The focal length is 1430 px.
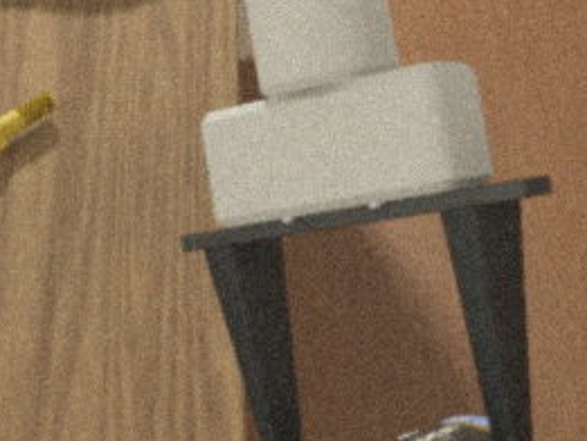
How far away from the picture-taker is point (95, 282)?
93.3 centimetres

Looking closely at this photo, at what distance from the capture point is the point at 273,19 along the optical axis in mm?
458

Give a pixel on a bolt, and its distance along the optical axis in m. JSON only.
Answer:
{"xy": [12, 122], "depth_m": 0.994}

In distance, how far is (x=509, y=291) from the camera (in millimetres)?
445

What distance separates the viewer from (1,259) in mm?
943
